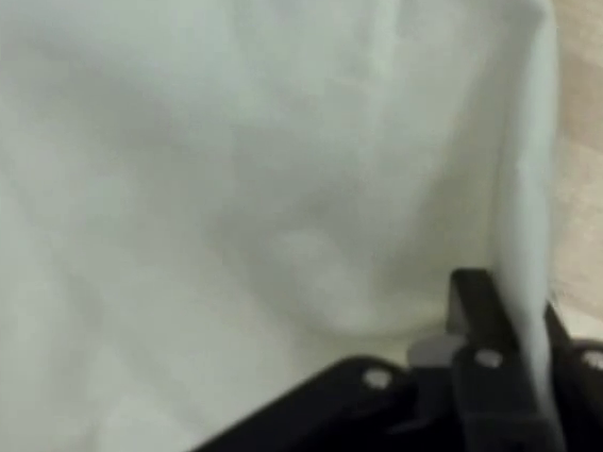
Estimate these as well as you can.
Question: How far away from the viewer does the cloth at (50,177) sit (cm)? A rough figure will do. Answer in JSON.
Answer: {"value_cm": 22}

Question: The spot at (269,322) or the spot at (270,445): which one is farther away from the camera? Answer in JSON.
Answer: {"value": "spot at (269,322)"}

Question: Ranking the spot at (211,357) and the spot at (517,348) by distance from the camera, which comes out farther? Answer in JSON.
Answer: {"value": "spot at (211,357)"}

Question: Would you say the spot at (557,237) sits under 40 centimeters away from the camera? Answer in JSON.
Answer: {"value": true}

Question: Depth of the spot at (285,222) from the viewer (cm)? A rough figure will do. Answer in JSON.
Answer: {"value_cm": 21}

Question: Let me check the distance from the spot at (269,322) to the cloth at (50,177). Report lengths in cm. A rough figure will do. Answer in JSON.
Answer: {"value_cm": 7}

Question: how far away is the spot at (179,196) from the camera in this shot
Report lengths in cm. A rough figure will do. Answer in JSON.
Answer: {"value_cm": 22}

